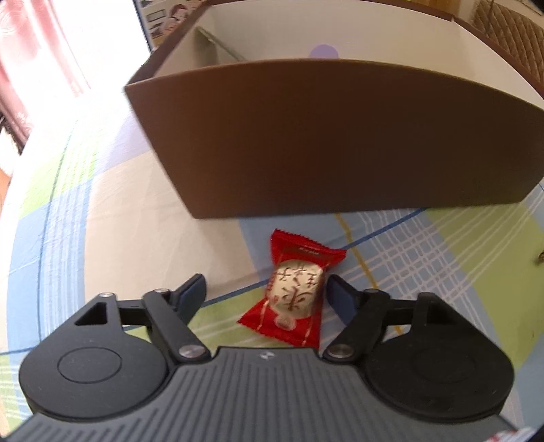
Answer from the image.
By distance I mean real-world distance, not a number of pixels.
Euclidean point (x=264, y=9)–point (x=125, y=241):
304 millimeters
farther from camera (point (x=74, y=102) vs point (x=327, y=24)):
Point (x=74, y=102)
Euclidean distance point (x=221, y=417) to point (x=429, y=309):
85 millimeters
